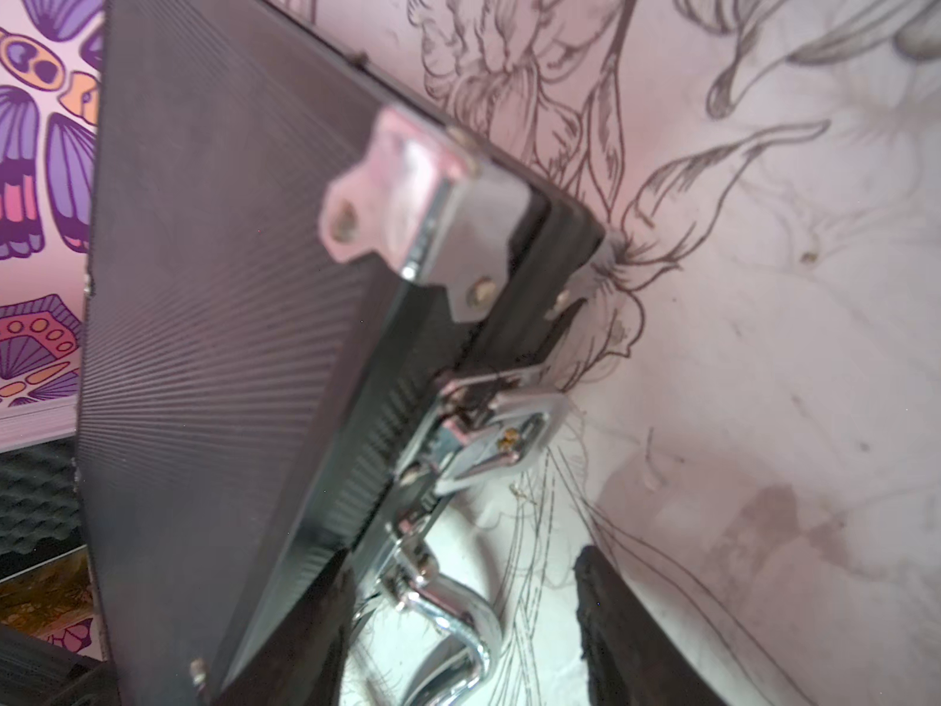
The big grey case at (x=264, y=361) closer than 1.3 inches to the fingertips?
no
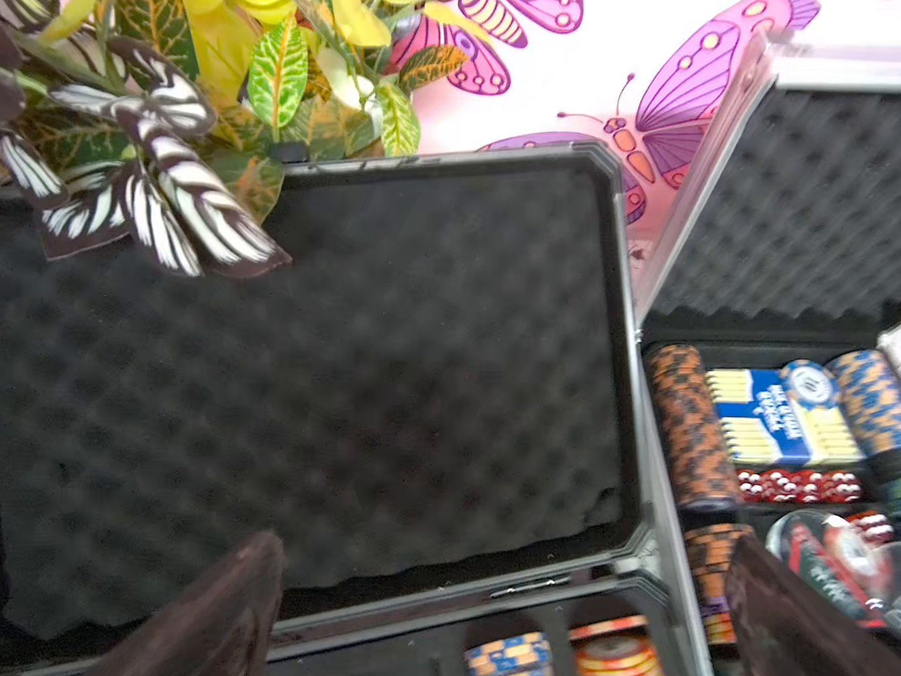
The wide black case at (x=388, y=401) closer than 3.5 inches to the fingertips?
no
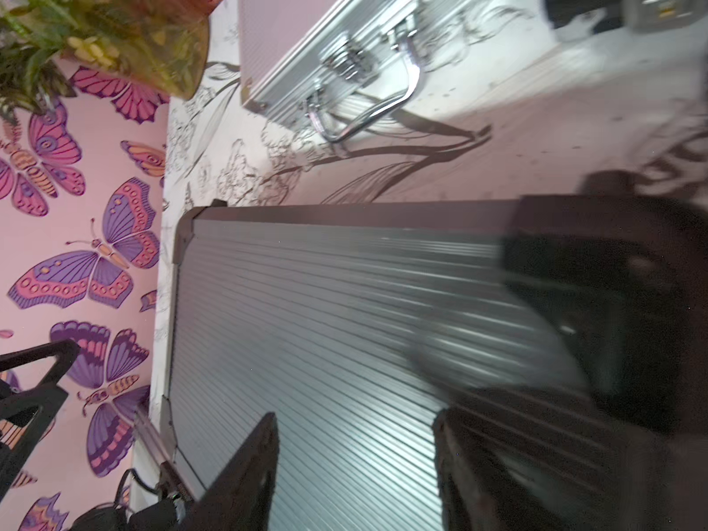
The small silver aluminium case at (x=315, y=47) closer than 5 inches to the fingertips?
no
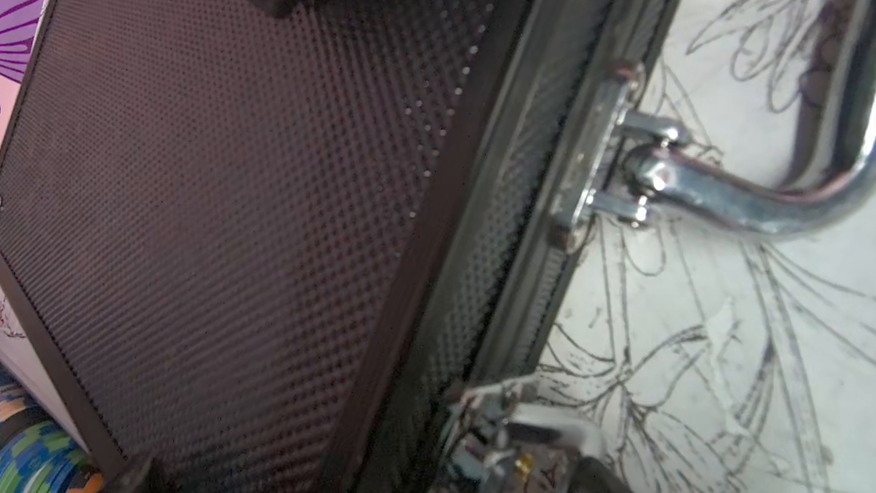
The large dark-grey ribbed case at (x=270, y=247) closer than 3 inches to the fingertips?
yes
